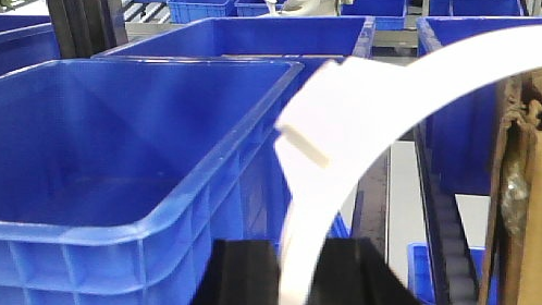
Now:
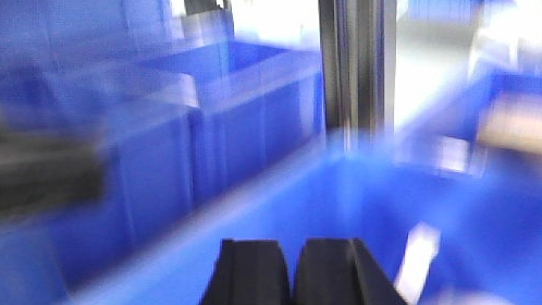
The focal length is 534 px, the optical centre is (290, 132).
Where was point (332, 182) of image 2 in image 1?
[53, 85]
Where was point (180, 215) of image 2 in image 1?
out of view
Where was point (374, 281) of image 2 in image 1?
on the gripper
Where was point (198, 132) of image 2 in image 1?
out of view
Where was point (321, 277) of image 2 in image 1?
on the gripper
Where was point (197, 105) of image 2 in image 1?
out of view
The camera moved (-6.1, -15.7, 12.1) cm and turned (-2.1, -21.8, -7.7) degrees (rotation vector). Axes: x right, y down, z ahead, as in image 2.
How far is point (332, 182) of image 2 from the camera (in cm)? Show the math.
Same point in image 1: (53, 85)
Lens distortion: small
Without the rotation = (53, 85) rotated by (2.1, 21.8, 7.7) degrees = (278, 54)
Parallax in y = 54 - 182 = -128 px
Pixels from centre = 54 - 132 = -78 px
Depth = (focal length * move down - pixels from centre * move ahead) / parallax = (534 * (-15.7) - (-78) * 12.1) / (-128) = (-8383.8 - (-943.8)) / (-128) = -7440 / (-128) = 58.1 cm
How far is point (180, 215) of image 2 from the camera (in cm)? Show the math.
Same point in image 1: out of view, so can't triangulate
Depth ~ 73.2 cm
